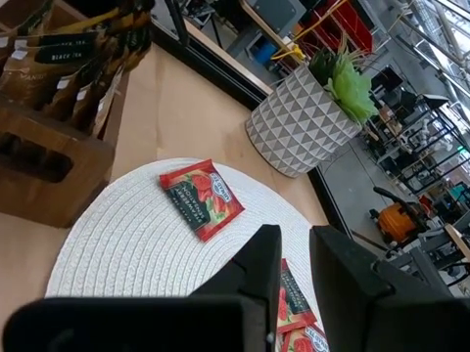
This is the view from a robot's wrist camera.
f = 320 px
Question: Determine the left-right offset of the red tea sachet at pixel (198, 191) from the fingertips. [cm] A rough figure will do. Use signs: + is right.
Answer: -7

Question: How far must you still advance to be level with the red tea sachet at pixel (198, 191)? [cm] A rough figure will do.
Answer: 16

